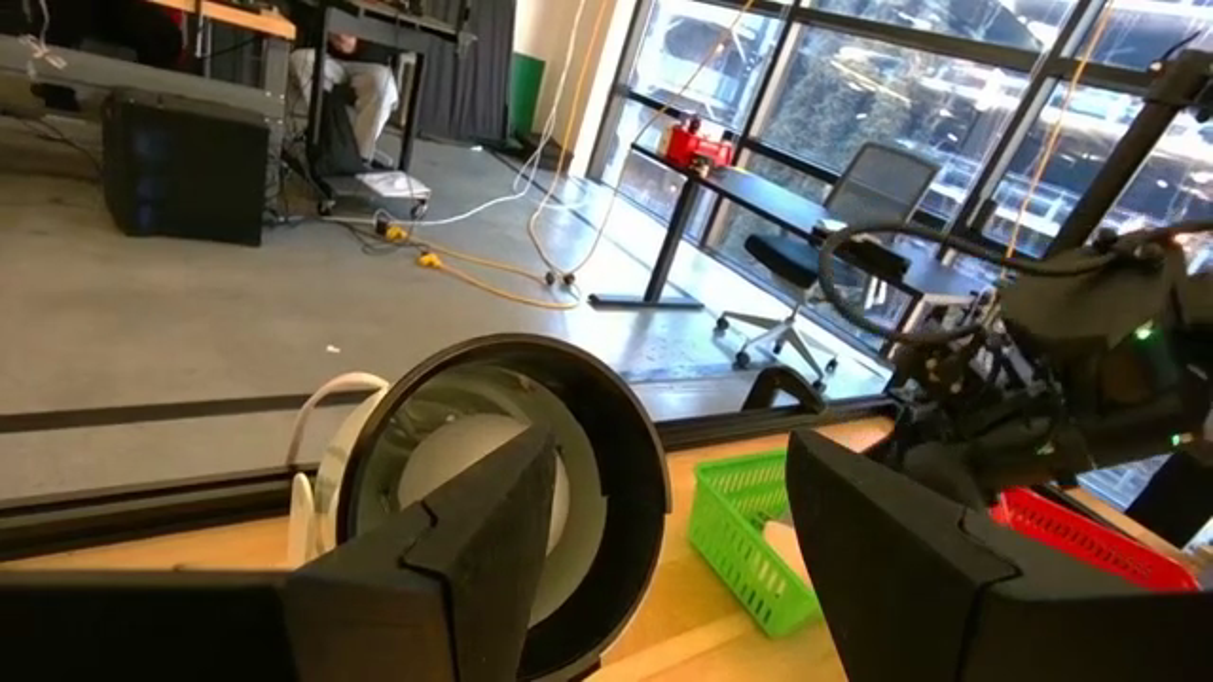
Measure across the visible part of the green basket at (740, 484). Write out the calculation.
Real span ≈ 11.5 cm
Edges: (729, 459), (768, 633)
Span in pixels = sqrt((768 - 729)^2 + (633 - 459)^2) = 178 px
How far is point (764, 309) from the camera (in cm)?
350.7
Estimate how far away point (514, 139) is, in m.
5.146
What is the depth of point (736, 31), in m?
4.050
